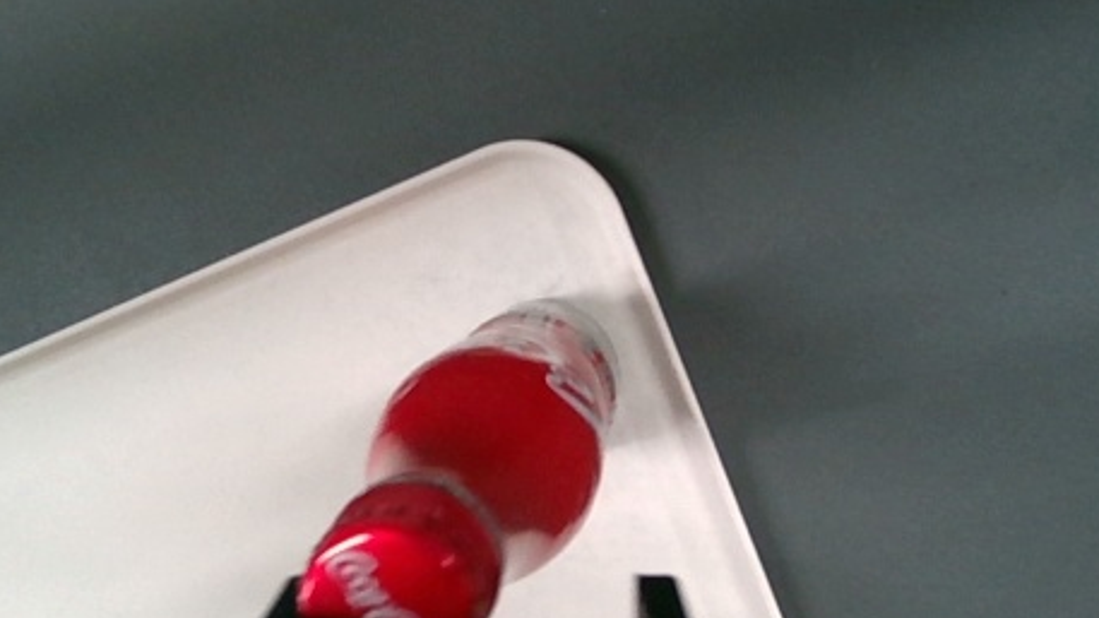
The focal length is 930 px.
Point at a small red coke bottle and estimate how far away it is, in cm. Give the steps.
Position in the image: (486, 441)
Endpoints: (371, 445), (566, 543)
Span in the image = sqrt((566 - 371)^2 + (543 - 445)^2) = 218 px
True span ≈ 4.4 cm
Distance from the camera = focal length * true span / span in the image = 930 * 4.4 / 218 = 18.8 cm
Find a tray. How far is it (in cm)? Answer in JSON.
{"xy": [66, 530], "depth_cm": 33.5}
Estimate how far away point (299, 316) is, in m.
0.32
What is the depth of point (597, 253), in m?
0.30
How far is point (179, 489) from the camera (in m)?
0.33
